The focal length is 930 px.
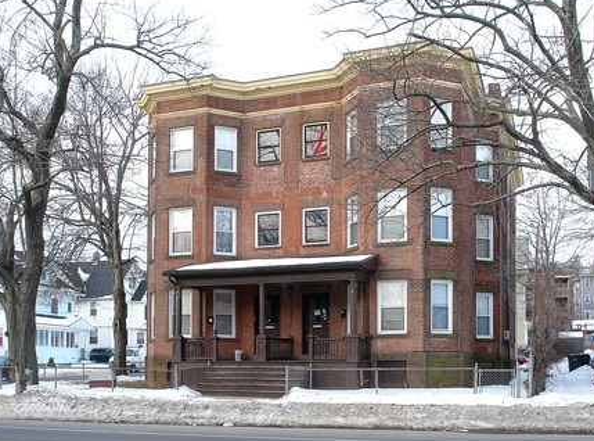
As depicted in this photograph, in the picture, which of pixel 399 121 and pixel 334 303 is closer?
pixel 399 121

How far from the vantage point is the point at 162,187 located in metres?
34.6

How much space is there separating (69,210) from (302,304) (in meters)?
12.7

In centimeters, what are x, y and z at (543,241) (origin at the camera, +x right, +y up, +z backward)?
(1329, -116, -4964)

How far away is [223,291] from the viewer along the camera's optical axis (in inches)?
1316

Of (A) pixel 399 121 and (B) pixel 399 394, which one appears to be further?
(B) pixel 399 394

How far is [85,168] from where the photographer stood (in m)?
26.2

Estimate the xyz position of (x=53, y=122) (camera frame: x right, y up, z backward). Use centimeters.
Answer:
(-714, 287, -2746)

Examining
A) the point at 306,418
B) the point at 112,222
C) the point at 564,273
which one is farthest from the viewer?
the point at 564,273

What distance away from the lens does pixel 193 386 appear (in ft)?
103

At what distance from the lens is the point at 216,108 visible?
111ft

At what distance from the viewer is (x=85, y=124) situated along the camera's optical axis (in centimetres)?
3033

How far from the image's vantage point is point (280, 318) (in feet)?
108

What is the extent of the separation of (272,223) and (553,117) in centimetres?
1625

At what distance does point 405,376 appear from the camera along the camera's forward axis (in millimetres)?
29979

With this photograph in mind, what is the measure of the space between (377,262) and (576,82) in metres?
13.3

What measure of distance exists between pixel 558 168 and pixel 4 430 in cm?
1245

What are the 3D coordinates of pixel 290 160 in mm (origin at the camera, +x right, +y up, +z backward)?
(-247, 2160, -33282)

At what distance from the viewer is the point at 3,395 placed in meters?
26.3

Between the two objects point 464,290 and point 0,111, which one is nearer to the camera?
point 0,111

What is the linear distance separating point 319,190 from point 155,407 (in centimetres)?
1253

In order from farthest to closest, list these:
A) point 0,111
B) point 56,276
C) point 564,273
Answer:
1. point 564,273
2. point 56,276
3. point 0,111

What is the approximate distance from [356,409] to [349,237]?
12505 millimetres
